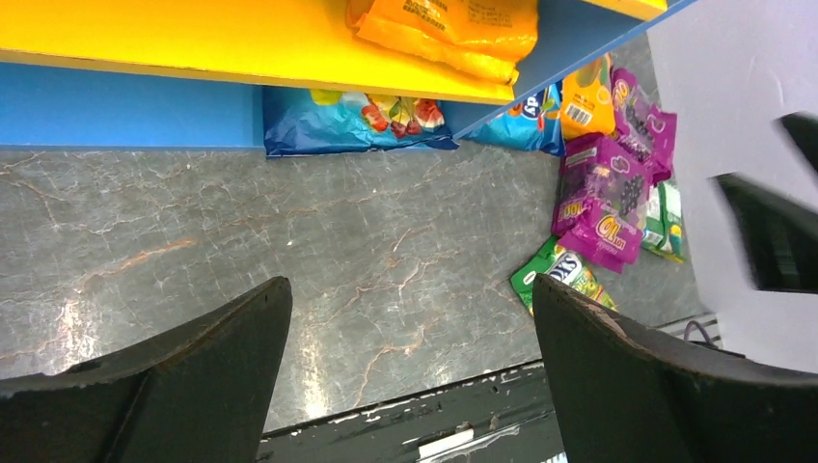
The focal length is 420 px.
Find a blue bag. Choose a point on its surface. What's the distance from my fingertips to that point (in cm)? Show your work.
Where the fingertips would meet: at (410, 285), depth ≈ 14.9 cm
Blue bag: at (319, 121), depth ≈ 37.3 cm
Forward = object depth − fingertip depth = 37.3 − 14.9 = 22.4 cm
Right of the fingertips ≈ -8.4 cm
Down from the fingertips ≈ -11.9 cm
Distance = √(forward² + right² + down²) = √(22.4² + (-8.4)² + (-11.9)²) = 26.7 cm
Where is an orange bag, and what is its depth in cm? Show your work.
Pixel: (473, 34)
Edges: (373, 41), (535, 41)
Span in pixels = 535 − 373 = 162 px
Physical span ≈ 11.7 cm
Distance from the camera = focal length × physical span ÷ span in pixels = 420 × 11.7 ÷ 162 = 30.3 cm
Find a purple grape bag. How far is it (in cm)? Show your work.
Pixel: (597, 222)
Edges: (592, 261), (610, 138)
Span in pixels = √((610 − 592)² + (261 − 138)²) = 124 px
Physical span ≈ 16.9 cm
Distance from the camera = focal length × physical span ÷ span in pixels = 420 × 16.9 ÷ 124 = 57.2 cm
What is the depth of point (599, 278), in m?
0.611
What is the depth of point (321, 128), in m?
0.375
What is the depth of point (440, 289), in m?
0.464
